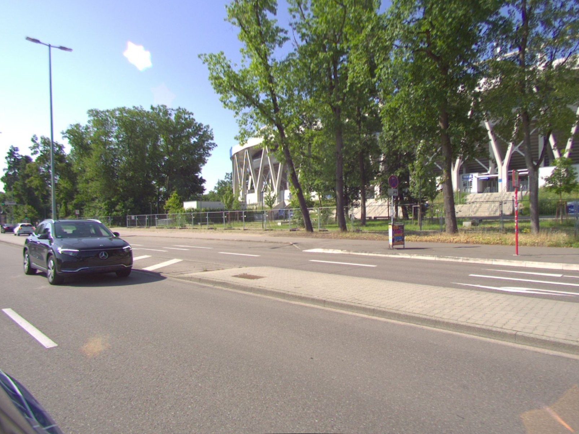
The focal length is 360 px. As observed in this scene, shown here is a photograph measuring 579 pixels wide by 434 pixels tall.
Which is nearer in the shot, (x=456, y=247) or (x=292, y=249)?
(x=456, y=247)

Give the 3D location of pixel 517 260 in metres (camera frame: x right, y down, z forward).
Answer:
(7.63, 1.41, 11.72)

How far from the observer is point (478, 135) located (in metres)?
18.5

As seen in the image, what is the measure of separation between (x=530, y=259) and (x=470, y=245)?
550 centimetres

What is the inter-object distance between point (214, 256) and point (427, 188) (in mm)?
20940

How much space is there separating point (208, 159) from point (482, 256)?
72.0 m

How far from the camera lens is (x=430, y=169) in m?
34.9

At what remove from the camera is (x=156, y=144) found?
249 feet

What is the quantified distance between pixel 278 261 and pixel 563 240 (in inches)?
493

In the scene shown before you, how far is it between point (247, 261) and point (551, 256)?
11.0 meters

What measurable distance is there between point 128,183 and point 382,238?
60771 mm

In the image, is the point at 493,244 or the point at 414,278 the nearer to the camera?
the point at 414,278

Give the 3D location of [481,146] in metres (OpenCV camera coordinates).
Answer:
(10.92, -3.87, 19.94)

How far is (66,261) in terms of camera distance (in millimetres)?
9919

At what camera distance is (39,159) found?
269 ft

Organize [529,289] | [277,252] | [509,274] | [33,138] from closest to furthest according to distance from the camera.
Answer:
[529,289], [509,274], [277,252], [33,138]

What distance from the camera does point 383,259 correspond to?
46.6 feet

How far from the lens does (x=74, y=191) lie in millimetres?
81766

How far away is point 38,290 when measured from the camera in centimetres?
840

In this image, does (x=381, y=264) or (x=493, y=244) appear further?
(x=493, y=244)

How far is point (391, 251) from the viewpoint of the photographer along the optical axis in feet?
51.0

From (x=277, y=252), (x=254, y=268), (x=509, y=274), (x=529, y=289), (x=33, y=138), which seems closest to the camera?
(x=529, y=289)

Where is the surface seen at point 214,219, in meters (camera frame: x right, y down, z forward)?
(-12.45, 0.45, 60.66)
